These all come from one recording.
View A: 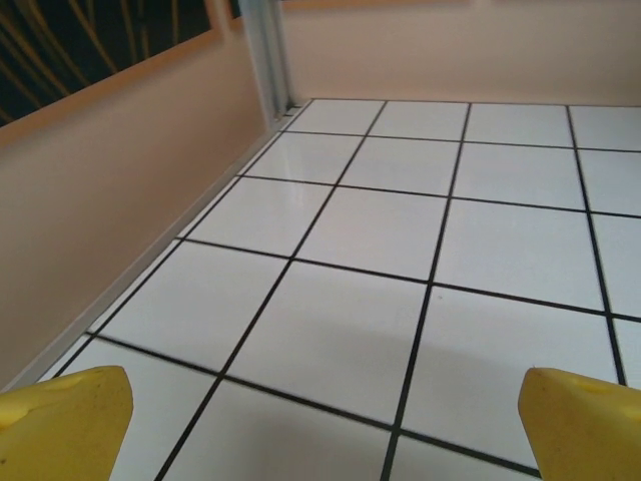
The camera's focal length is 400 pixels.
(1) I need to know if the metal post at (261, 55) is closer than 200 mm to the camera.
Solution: No.
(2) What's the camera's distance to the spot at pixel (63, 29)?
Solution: 296 mm.
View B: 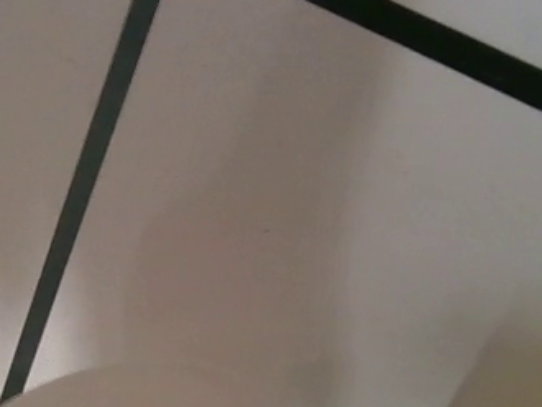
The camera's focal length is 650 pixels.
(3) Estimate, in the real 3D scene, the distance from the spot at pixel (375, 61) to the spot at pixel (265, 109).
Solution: 15 mm.
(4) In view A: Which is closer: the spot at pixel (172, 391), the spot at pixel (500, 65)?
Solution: The spot at pixel (172, 391).
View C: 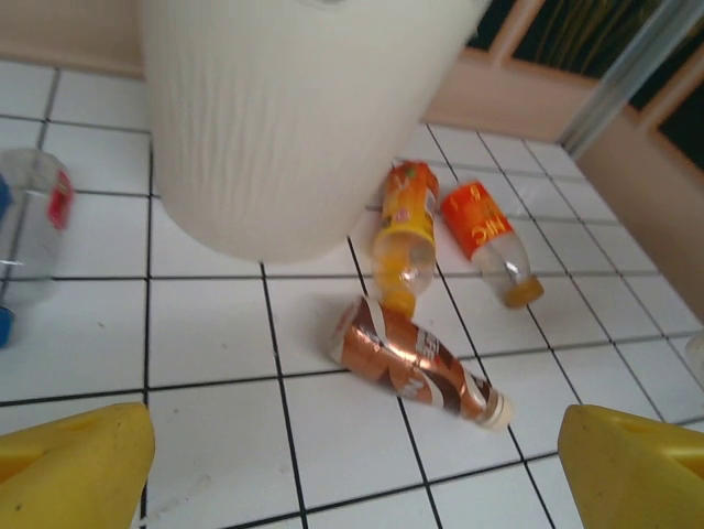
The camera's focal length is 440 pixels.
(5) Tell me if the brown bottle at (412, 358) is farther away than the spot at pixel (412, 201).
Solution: No.
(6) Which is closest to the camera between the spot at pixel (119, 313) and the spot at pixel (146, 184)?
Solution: The spot at pixel (119, 313).
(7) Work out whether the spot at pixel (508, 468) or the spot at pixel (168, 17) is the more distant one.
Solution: The spot at pixel (508, 468).
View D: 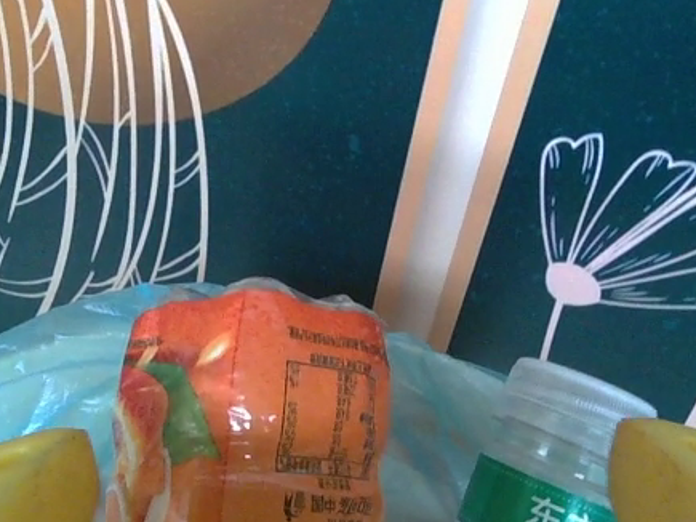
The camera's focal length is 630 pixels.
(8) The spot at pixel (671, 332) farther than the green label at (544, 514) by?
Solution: 146 mm.
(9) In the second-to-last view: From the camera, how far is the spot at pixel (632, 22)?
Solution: 683 mm.
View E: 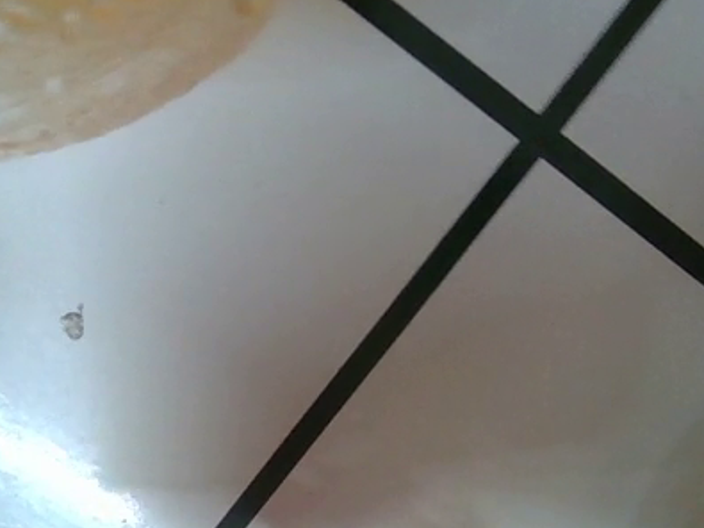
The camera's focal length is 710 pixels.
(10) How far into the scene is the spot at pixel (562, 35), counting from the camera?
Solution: 96 mm.
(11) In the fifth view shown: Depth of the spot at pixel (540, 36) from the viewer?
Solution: 96 mm.
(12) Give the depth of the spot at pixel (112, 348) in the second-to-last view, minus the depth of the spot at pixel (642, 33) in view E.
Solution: 95 mm.
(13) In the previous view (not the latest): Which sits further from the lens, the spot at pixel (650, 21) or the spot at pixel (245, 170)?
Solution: The spot at pixel (245, 170).
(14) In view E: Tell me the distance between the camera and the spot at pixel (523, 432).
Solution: 108 mm.
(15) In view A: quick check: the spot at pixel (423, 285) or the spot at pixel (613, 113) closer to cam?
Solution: The spot at pixel (423, 285).
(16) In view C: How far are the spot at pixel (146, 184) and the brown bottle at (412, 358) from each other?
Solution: 309 mm.
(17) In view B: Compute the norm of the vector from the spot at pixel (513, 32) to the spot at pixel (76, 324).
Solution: 75 mm.
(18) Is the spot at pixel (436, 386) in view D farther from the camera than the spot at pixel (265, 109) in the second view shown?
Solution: Yes.
